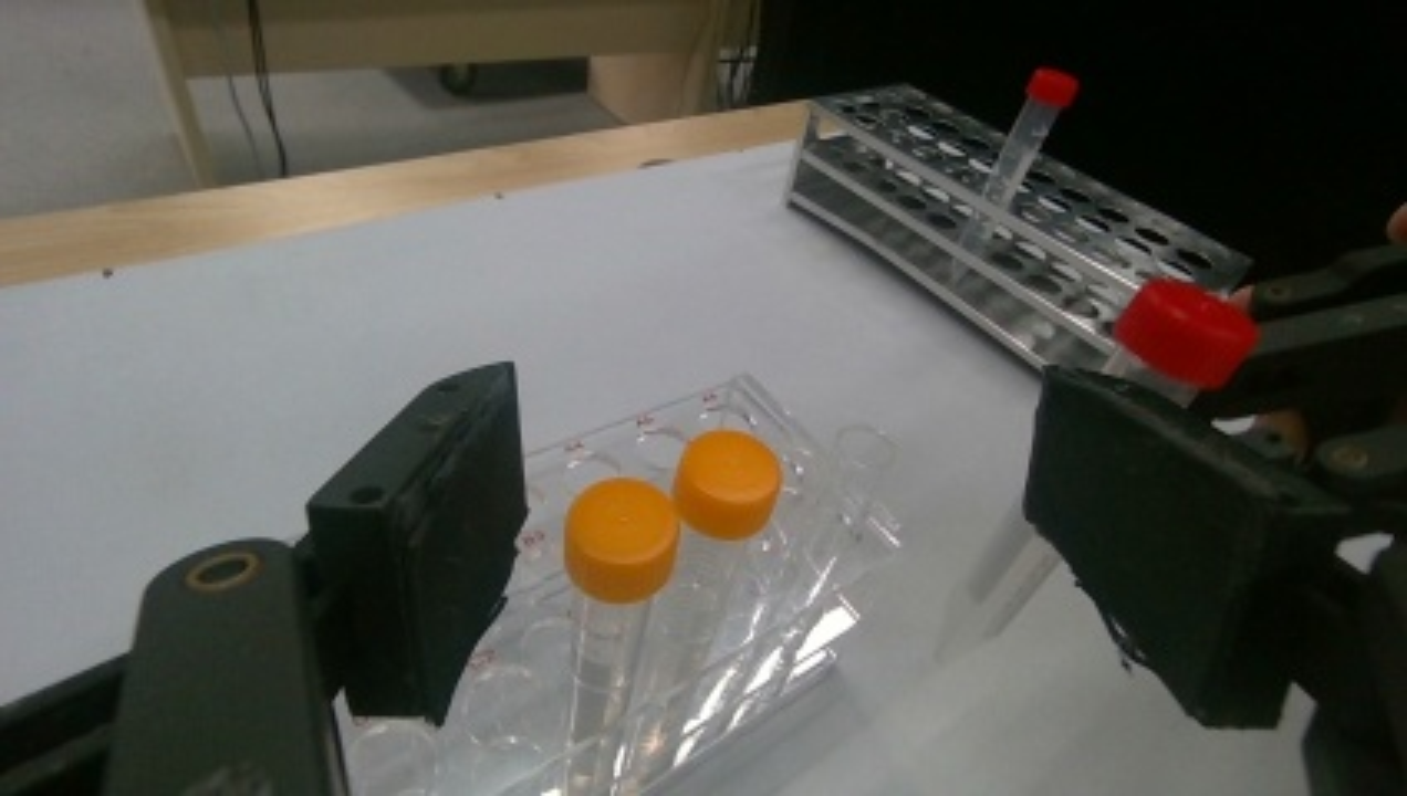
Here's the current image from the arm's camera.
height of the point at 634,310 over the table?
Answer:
~0.0 centimetres
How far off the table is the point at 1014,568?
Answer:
~10.1 centimetres
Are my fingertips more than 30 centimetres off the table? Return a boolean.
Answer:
False
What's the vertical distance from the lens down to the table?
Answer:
~22.4 centimetres
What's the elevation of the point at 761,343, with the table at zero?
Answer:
~0.0 centimetres
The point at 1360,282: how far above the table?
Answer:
~15.8 centimetres
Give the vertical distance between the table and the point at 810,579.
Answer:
~6.7 centimetres
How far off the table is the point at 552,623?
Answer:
~6.8 centimetres
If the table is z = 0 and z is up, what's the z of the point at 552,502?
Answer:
~6.8 centimetres
